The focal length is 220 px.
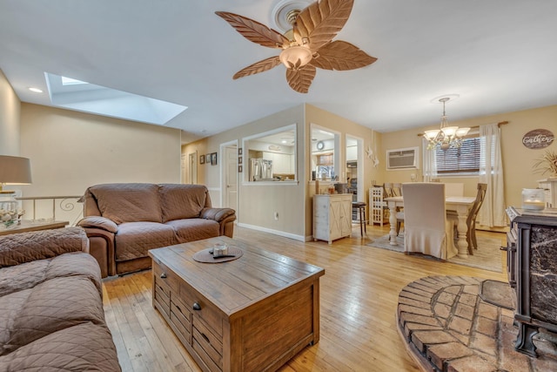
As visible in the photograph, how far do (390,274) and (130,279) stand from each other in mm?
2836

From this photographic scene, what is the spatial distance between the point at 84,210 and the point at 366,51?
12.5ft

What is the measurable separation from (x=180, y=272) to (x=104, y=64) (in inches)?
106

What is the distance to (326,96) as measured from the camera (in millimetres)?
3506

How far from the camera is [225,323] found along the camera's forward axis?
996 millimetres

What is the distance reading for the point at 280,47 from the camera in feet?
5.42

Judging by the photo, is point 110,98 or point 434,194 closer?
point 434,194

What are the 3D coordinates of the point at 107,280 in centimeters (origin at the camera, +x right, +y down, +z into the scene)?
(-183, 100, 235)

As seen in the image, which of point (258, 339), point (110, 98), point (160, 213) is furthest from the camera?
point (110, 98)

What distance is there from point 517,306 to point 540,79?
138 inches

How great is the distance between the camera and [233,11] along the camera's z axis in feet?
5.90

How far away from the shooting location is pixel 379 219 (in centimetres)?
519

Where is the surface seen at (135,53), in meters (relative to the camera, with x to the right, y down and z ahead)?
(-1.53, -1.42, 2.35)

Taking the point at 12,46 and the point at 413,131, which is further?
the point at 413,131

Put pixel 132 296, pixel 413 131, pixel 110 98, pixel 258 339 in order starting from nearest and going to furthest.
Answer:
pixel 258 339, pixel 132 296, pixel 110 98, pixel 413 131

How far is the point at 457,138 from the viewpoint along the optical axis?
425cm

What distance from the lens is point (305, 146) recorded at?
3824mm

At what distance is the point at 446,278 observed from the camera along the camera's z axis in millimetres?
2094

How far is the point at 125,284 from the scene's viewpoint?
2.24 meters

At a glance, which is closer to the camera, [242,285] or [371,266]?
[242,285]

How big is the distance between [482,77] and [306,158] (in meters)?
2.56

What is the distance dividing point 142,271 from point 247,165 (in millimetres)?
3134

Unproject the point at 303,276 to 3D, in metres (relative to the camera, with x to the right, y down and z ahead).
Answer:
(0.15, 0.54, 1.32)
